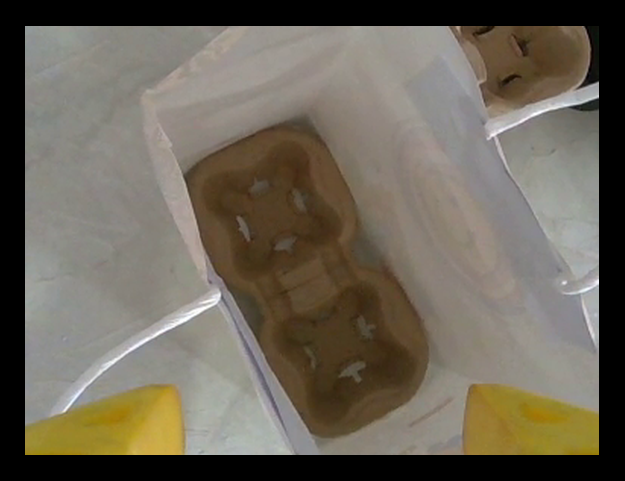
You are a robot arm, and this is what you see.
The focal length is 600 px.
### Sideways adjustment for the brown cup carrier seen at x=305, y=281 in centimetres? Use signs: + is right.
-0.9

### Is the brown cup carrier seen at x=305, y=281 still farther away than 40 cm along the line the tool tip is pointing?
Nope.

